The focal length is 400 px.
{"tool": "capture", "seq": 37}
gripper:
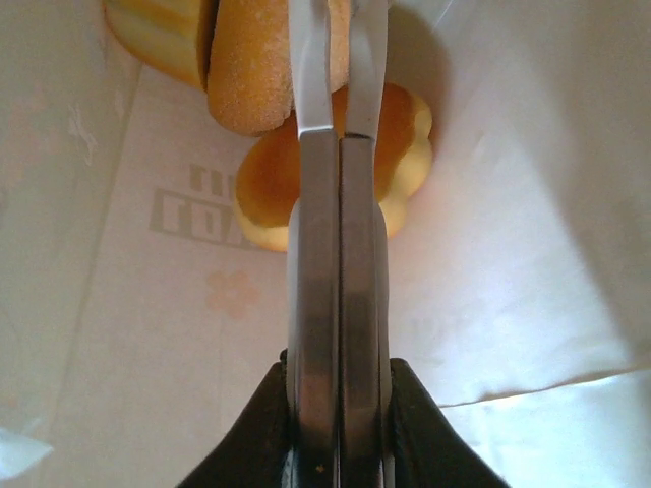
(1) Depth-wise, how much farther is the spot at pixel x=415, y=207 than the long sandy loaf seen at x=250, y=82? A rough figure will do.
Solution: 3 inches
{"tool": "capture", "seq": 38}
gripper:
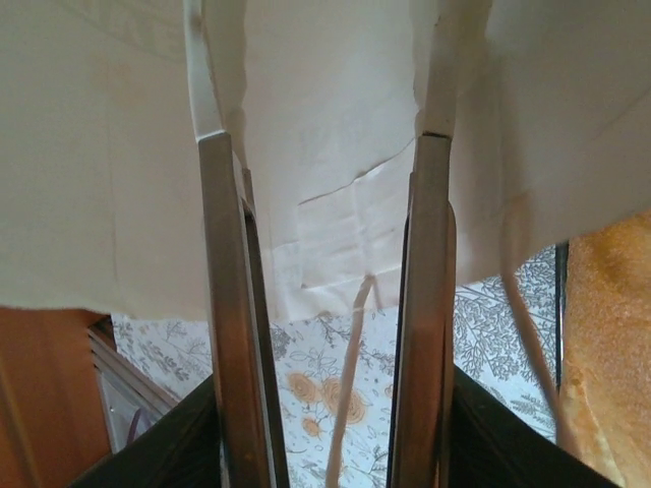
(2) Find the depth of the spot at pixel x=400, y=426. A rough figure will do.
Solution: 3 inches
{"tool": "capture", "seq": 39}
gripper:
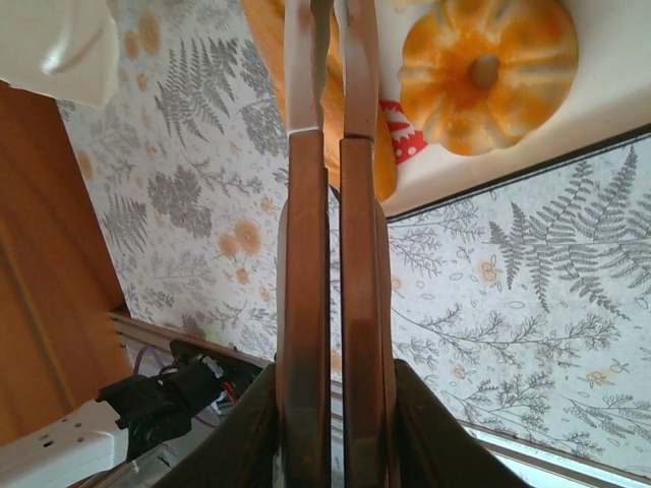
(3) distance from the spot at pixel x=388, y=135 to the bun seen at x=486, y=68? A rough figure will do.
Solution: 3 inches
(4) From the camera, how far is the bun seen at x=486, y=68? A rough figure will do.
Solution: 8 inches
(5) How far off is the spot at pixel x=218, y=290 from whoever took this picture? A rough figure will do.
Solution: 20 inches
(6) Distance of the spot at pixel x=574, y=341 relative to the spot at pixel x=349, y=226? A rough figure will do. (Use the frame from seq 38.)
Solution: 5 inches
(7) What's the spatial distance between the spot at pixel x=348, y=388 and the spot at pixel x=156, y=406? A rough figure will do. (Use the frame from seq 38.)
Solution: 14 inches
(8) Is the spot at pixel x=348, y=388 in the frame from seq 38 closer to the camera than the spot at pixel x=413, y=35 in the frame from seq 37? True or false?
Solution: False
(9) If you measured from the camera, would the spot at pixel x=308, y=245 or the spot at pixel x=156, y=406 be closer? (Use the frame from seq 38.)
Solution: The spot at pixel x=308, y=245
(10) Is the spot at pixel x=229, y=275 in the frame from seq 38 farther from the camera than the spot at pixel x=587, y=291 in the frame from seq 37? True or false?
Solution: False
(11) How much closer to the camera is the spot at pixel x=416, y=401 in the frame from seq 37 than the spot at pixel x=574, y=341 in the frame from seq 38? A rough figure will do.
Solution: 3 inches
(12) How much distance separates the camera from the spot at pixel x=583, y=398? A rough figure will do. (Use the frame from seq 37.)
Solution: 7 inches
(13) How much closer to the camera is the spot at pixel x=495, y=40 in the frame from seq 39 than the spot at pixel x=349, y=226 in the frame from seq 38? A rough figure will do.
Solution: 2 inches
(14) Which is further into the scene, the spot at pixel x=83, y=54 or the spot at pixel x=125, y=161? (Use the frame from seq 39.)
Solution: The spot at pixel x=125, y=161
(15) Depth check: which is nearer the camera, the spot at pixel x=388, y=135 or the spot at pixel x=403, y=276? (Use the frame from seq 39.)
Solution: The spot at pixel x=388, y=135
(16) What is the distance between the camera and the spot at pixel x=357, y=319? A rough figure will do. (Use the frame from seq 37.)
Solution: 3 inches
